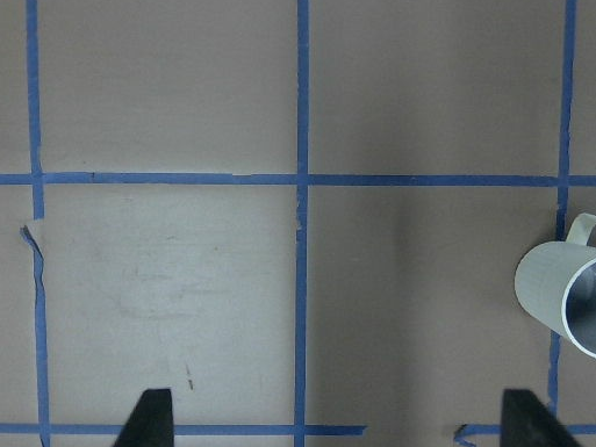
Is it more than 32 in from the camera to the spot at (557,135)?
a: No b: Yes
a

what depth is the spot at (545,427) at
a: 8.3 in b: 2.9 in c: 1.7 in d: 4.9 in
d

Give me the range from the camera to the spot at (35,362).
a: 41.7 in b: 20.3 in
b

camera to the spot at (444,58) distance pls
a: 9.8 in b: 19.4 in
b

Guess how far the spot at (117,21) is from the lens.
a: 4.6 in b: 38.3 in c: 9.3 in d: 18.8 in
d

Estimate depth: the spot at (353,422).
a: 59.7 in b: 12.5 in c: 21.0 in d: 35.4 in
c

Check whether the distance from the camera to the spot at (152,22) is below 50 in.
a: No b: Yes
b

